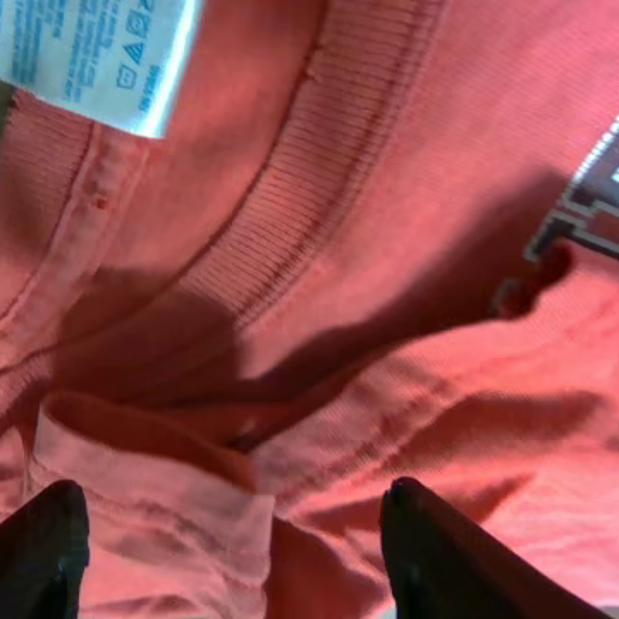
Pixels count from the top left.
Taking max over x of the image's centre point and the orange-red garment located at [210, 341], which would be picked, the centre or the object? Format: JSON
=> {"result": "the centre"}
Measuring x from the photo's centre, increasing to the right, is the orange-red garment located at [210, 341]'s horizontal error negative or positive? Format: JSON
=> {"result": "negative"}
